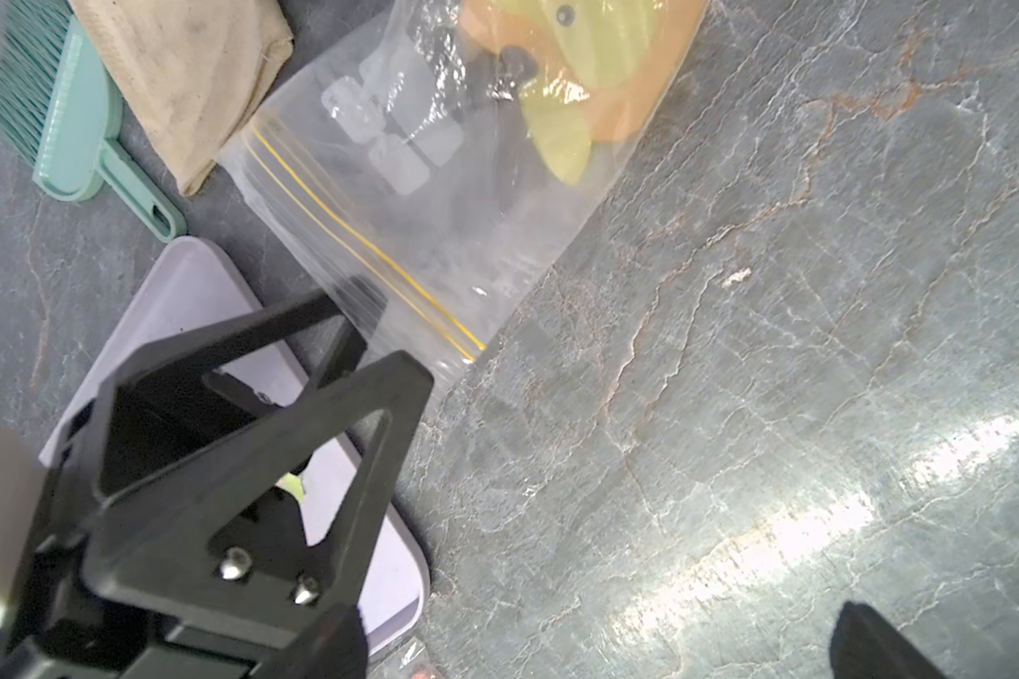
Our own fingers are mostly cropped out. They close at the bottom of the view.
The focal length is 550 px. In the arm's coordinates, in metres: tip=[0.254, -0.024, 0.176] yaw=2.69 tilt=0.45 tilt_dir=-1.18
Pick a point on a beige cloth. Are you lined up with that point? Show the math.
Beige cloth: at (187, 27)
Where the gripper would land: (719, 391)
Error right in the image ~ -0.311 m
Error up in the image ~ 0.175 m
Image right, in the arm's axes = (cos(yaw), sin(yaw)) = (cos(2.69), sin(2.69)) = (-0.900, 0.436)
Image up, in the arm's axes = (-sin(yaw), cos(yaw)) = (-0.436, -0.900)
Move = error right * image right + error up * image up = -0.311 * (-0.900, 0.436) + 0.175 * (-0.436, -0.900) = (0.204, -0.293) m
Target = tip + move = (0.254, -0.024) + (0.204, -0.293) = (0.458, -0.317) m
Length of the move = sqrt(0.204**2 + (-0.293)**2) = 0.357 m
Lined up (within 0.02 m)? 0.357 >= 0.02, so no
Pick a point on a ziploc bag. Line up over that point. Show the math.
Ziploc bag: at (522, 7)
Where the gripper would land: (719, 391)
Error right in the image ~ -0.084 m
Error up in the image ~ 0.154 m
Image right, in the arm's axes = (cos(yaw), sin(yaw)) = (cos(2.69), sin(2.69)) = (-0.900, 0.436)
Image up, in the arm's axes = (-sin(yaw), cos(yaw)) = (-0.436, -0.900)
Move = error right * image right + error up * image up = -0.084 * (-0.900, 0.436) + 0.154 * (-0.436, -0.900) = (0.008, -0.175) m
Target = tip + move = (0.254, -0.024) + (0.008, -0.175) = (0.262, -0.199) m
Length of the move = sqrt(0.008**2 + (-0.175)**2) = 0.175 m
Lined up to begin with (within 0.02 m)? 0.175 >= 0.02, so no
